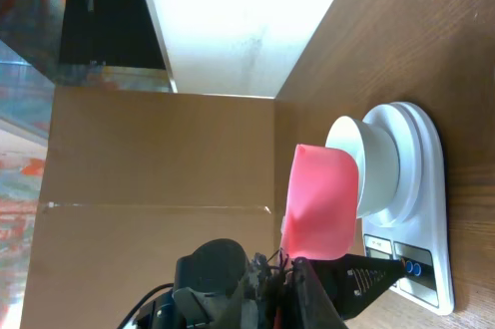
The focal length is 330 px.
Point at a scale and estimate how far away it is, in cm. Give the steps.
Position in the image: (403, 229)
Endpoints: (396, 102), (410, 299)
Span in the image = √((410 − 396)² + (299 − 102)²) = 197 px
Real span ≈ 21.4 cm
Distance from the camera = focal length × real span / span in the image = 330 × 21.4 / 197 = 35.8 cm
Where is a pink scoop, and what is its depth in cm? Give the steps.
Position in the image: (319, 228)
Endpoints: (314, 258), (329, 149)
Span in the image = √((329 − 314)² + (258 − 149)²) = 110 px
Real span ≈ 3.8 cm
Distance from the camera = focal length × real span / span in the image = 330 × 3.8 / 110 = 11.4 cm
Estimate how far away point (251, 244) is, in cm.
112.2
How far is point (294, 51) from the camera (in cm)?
88.2
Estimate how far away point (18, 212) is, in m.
2.335
